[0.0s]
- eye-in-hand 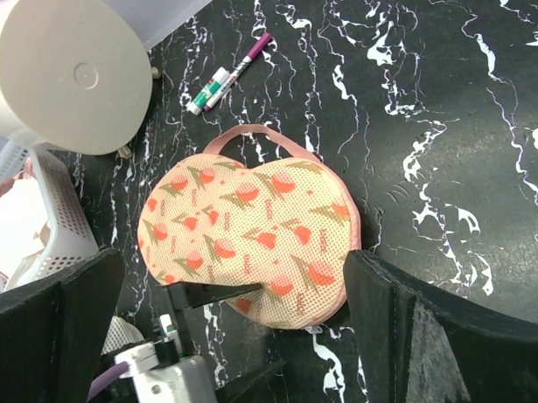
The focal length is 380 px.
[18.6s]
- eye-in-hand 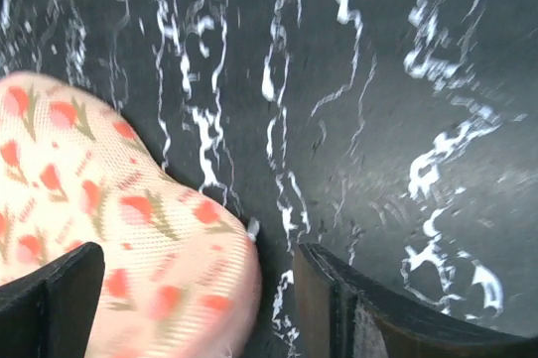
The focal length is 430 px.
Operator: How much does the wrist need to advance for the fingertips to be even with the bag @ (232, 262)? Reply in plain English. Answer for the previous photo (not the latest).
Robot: Along the gripper's pointing direction, the bag @ (232, 262) lies ahead of the fingertips by 0.144 m.
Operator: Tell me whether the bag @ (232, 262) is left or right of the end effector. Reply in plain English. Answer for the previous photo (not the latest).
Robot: To center on the bag @ (232, 262), the arm must translate left.
